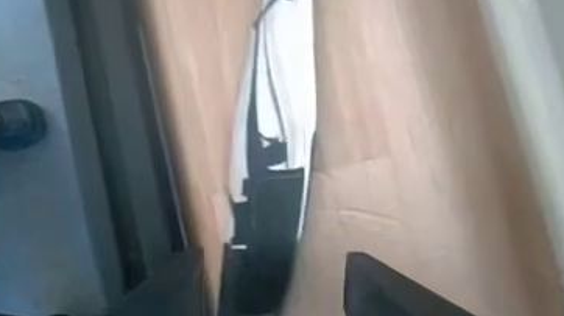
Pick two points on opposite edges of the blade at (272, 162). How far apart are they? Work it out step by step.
Physical size ≈ 1.9 cm
Opposite edges: (232, 158), (311, 167)
Size in the image = √((311 - 232)² + (167 - 158)²) = 80 px
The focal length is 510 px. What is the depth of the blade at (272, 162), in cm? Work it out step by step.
Depth = focal length × physical size / size in the image = 510 × 1.9 / 80 = 12.1 cm
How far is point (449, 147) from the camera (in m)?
0.121
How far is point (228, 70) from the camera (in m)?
0.130
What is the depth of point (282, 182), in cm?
11.8
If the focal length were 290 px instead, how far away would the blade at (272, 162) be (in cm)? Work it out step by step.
Depth = focal length × physical size / size in the image = 290 × 1.9 / 80 = 6.9 cm
